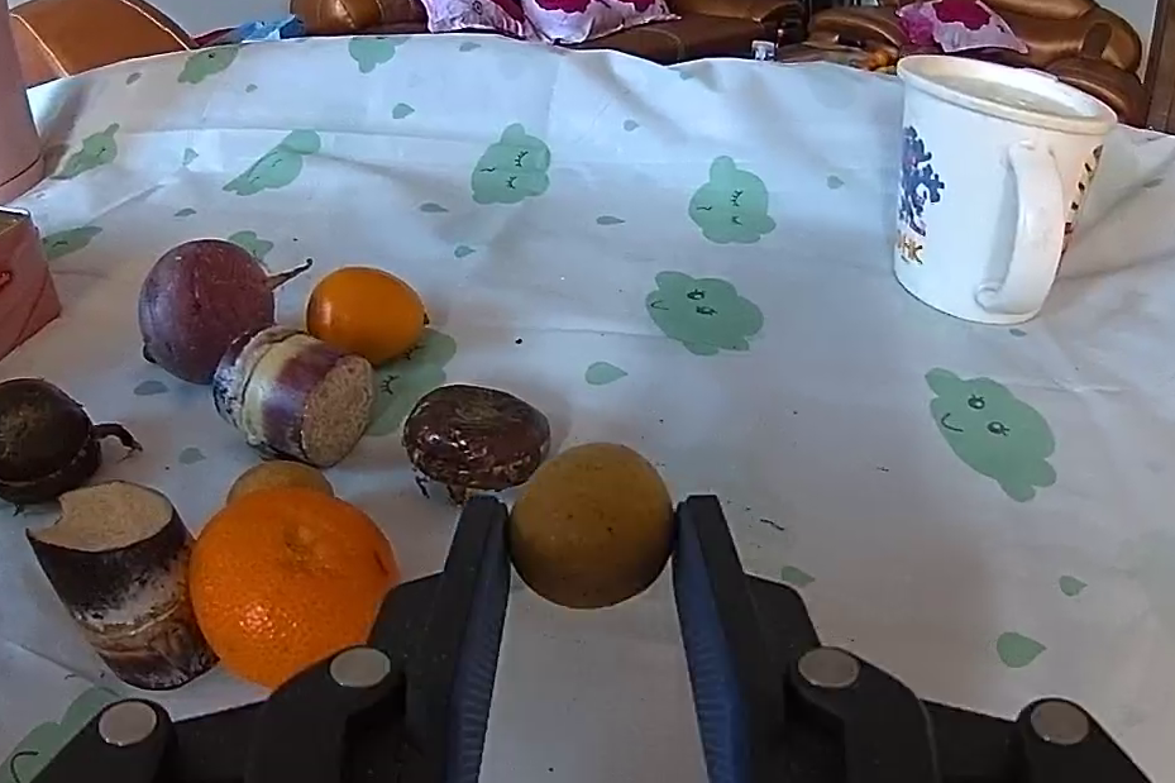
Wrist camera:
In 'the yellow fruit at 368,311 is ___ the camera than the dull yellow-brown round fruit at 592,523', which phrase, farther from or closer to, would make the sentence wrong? closer to
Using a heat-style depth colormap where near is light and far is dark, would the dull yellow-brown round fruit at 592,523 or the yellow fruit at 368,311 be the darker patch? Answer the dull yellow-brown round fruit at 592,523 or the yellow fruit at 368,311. the yellow fruit
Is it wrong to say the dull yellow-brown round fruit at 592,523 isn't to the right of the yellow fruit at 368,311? yes
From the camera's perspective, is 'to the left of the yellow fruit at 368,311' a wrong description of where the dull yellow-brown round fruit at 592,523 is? yes
